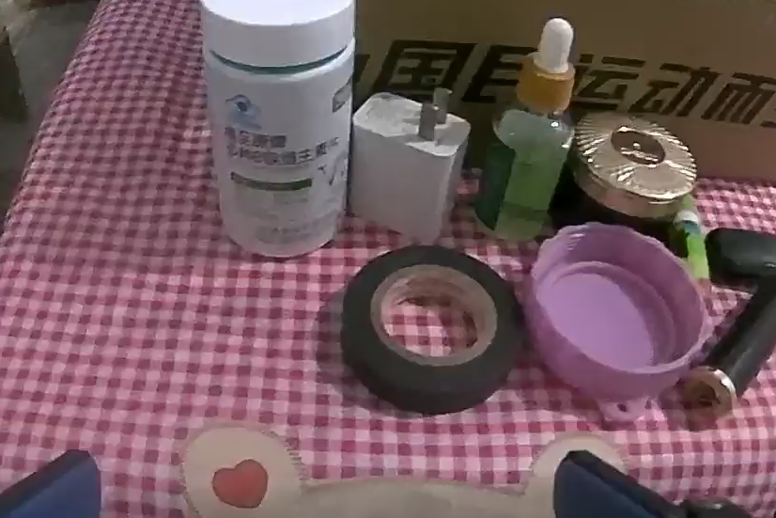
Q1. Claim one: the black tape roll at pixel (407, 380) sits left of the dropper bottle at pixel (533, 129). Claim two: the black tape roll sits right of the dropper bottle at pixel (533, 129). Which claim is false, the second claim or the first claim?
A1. the second claim

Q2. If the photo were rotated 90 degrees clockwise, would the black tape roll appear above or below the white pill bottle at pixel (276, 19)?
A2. below

